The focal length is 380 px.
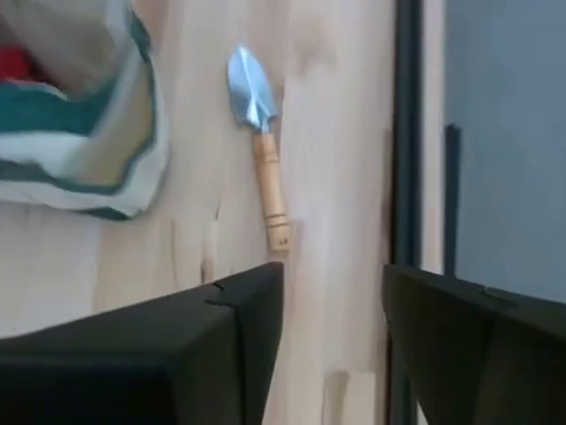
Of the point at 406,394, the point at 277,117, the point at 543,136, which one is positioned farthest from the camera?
the point at 543,136

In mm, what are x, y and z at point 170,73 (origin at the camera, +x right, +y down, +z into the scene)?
(-93, -114, 320)

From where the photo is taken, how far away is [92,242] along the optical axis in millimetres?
296

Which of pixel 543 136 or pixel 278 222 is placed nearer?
pixel 278 222

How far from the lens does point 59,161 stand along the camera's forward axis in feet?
0.583

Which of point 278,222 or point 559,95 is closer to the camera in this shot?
point 278,222

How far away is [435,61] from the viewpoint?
1.068ft

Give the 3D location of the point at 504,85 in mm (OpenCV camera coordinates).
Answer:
(760, -436, 1281)

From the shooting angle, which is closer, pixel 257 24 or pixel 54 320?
pixel 54 320

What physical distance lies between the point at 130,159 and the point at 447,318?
6.66 inches

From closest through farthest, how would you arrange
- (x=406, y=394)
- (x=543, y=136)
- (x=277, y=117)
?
(x=406, y=394) < (x=277, y=117) < (x=543, y=136)

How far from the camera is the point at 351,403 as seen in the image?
0.964ft

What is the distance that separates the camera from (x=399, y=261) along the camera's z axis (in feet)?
0.974

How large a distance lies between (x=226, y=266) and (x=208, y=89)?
0.480 feet

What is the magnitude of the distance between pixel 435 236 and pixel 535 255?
45.16 inches

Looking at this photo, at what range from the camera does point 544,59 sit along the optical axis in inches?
51.27

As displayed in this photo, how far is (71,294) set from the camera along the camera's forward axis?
0.951ft

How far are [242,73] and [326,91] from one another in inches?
2.83

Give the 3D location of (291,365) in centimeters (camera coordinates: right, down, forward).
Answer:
(0.7, 11.8, 29.5)

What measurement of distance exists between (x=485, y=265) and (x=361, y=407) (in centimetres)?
107.7

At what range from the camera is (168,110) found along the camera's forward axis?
31.6cm

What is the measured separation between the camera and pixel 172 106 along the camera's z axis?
31.6 centimetres

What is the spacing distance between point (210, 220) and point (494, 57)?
1374 millimetres
